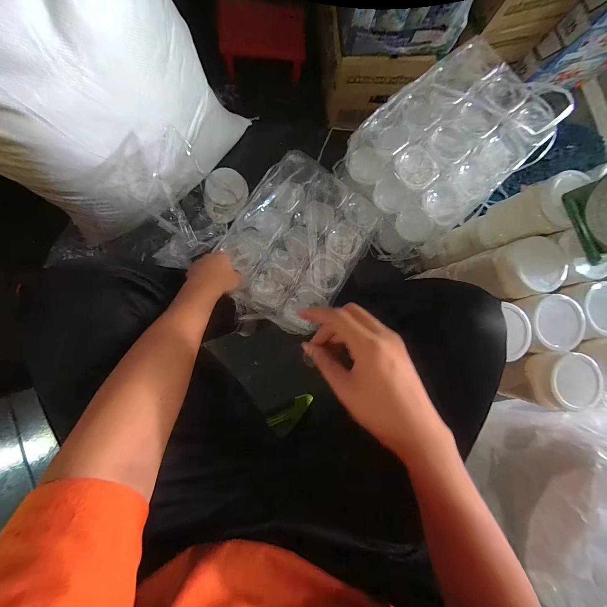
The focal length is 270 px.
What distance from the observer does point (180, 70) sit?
1.698 ft

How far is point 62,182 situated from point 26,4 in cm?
22.0

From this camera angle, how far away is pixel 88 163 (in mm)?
447

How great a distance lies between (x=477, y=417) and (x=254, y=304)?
460mm

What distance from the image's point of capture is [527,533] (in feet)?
1.376

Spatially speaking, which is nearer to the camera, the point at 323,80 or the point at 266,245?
the point at 266,245

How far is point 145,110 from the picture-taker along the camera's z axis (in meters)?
0.485

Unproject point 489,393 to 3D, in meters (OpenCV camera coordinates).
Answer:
(0.229, 0.111, 0.331)

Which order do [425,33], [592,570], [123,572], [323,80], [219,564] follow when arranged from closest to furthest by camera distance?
[123,572] → [219,564] → [592,570] → [425,33] → [323,80]

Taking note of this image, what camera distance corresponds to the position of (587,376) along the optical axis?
0.432 meters

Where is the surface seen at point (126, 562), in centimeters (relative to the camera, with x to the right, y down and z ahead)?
(-10.7, 15.6, 16.2)

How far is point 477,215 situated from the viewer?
61.1 cm

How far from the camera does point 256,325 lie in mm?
763

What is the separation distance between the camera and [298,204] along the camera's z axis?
2.171 feet

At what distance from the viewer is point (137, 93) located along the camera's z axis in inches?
18.21

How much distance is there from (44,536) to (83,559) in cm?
2.5

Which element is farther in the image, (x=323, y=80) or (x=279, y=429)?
(x=323, y=80)

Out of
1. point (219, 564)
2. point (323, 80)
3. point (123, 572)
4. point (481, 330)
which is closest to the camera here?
point (123, 572)

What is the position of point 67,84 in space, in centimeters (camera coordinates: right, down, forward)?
(-33.6, -31.2, 38.3)

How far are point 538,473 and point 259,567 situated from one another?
16.72 inches

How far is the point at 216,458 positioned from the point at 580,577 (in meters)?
0.552

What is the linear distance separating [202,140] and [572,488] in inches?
36.65

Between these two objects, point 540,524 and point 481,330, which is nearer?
point 481,330
